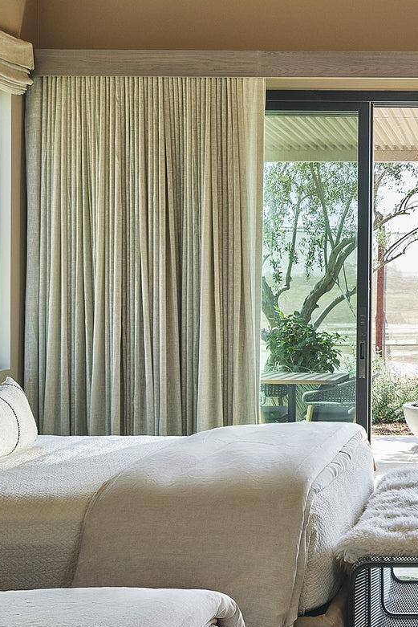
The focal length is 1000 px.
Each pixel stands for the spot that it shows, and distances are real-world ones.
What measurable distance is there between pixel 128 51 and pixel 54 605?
3.64 metres

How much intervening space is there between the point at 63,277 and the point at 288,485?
8.31 feet

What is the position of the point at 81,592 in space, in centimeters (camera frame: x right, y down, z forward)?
(-24, 52, 190)

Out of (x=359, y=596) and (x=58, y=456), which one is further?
(x=58, y=456)

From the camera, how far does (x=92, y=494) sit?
9.29 ft

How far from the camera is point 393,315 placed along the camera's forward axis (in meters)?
10.5

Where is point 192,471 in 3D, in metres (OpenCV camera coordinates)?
(-0.04, 0.45, 2.89)

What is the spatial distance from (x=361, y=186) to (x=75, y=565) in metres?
2.93

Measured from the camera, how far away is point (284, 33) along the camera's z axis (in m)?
4.90

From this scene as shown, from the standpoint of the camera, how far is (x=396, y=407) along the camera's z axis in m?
9.45

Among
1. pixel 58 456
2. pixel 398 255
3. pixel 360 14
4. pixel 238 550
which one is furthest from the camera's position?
pixel 398 255

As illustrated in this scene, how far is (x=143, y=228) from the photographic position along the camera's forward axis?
497cm

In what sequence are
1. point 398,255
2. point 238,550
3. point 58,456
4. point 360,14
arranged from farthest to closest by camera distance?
point 398,255 > point 360,14 > point 58,456 > point 238,550

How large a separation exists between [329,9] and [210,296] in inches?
60.0

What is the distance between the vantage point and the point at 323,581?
2.71 meters

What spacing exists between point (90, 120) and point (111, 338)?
1.09m

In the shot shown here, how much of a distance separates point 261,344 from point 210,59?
1449 millimetres

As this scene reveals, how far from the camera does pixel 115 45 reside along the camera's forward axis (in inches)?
199

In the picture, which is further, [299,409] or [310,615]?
[299,409]

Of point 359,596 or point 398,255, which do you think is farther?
point 398,255

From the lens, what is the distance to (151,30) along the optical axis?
502 centimetres

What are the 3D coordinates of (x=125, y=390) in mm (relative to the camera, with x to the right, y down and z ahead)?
(-411, 381, 5009)

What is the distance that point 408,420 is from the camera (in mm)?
8127
